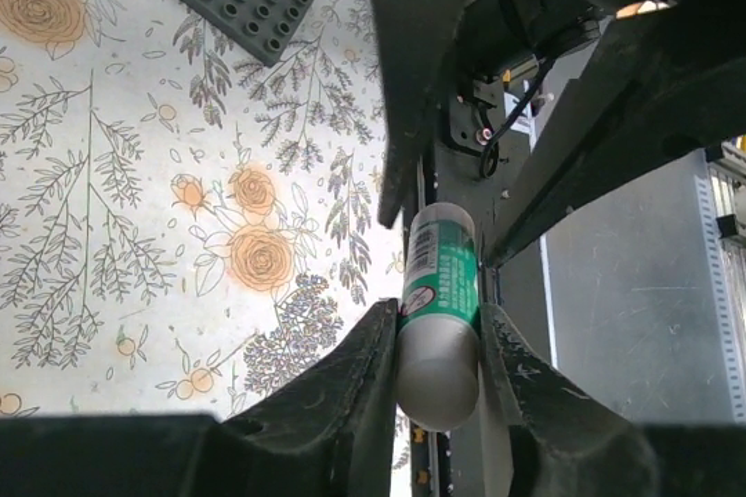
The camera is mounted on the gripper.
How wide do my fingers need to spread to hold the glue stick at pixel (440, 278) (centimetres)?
1.7 cm
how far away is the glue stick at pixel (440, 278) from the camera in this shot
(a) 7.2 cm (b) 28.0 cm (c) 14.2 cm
c
